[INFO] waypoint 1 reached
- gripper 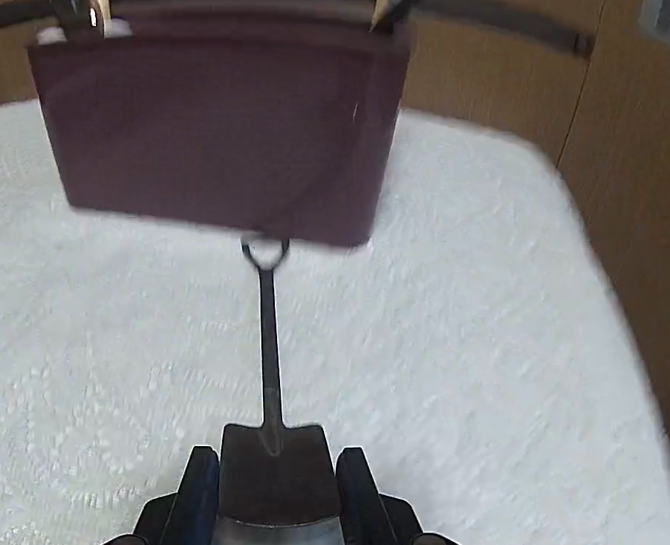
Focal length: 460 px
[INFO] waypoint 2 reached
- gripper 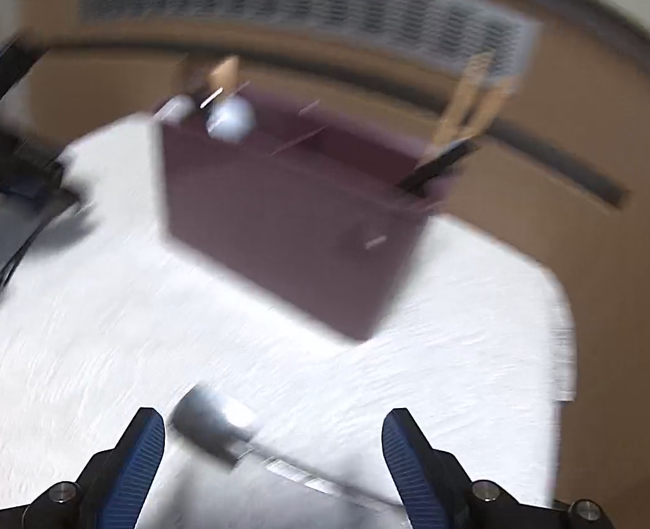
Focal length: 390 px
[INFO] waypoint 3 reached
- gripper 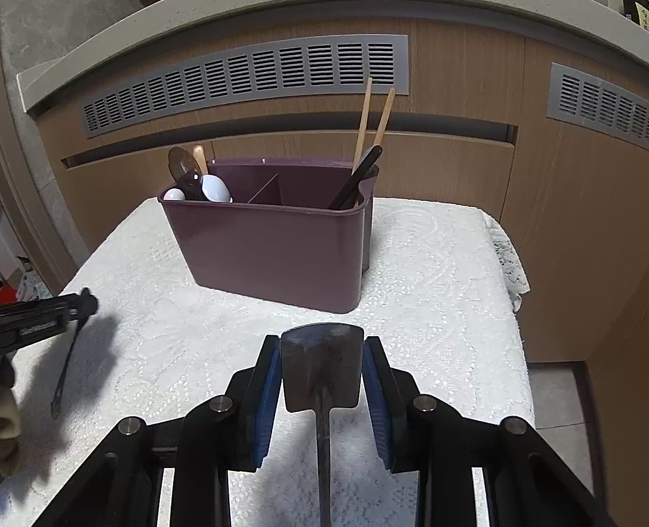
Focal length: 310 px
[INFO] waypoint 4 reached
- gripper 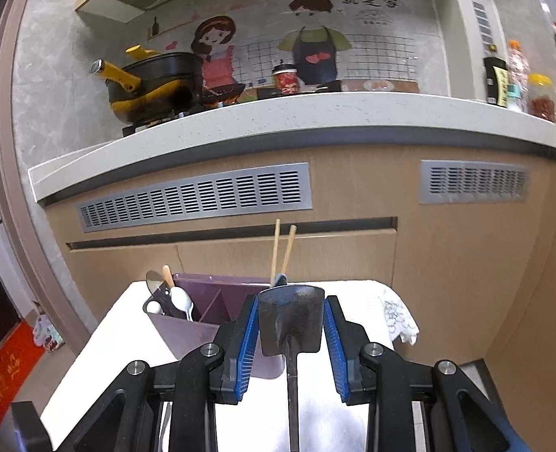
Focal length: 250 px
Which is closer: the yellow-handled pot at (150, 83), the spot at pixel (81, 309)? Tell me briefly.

The yellow-handled pot at (150, 83).

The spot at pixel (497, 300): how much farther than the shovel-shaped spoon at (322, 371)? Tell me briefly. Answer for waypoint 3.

Close to 156 mm.

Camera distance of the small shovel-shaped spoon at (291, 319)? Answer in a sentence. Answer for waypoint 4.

It's about 110 mm away.

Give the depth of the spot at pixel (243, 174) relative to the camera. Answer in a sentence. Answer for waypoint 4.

The camera is 412 mm from the spot at pixel (243, 174).

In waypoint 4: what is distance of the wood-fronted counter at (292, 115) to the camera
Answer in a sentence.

It's 340 mm away.

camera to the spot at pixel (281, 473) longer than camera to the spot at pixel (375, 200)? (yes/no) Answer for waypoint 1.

no

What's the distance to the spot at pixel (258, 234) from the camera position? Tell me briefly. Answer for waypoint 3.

Close to 235 mm.

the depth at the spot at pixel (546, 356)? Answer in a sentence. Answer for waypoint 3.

Its depth is about 590 mm.

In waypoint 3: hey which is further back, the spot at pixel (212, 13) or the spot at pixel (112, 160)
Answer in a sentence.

The spot at pixel (112, 160) is more distant.

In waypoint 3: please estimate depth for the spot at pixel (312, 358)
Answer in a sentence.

It's about 106 mm away.

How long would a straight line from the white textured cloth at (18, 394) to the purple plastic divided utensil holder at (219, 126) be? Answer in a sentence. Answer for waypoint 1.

The distance is about 141 mm.

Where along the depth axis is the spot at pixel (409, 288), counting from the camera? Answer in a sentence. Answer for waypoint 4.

It's 456 mm away.

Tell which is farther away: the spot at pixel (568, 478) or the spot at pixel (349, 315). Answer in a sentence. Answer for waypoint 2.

The spot at pixel (568, 478) is more distant.

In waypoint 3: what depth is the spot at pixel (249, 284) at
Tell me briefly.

280 mm from the camera.

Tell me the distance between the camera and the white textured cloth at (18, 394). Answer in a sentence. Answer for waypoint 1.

The white textured cloth at (18, 394) sits about 143 mm away.

